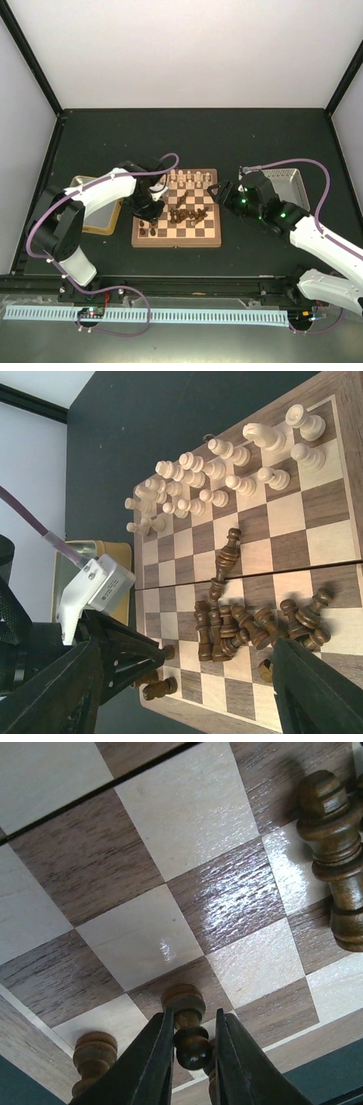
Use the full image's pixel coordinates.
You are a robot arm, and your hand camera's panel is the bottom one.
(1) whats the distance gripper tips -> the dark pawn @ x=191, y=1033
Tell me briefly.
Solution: The gap between the jaw tips and the dark pawn @ x=191, y=1033 is about 0.5 cm.
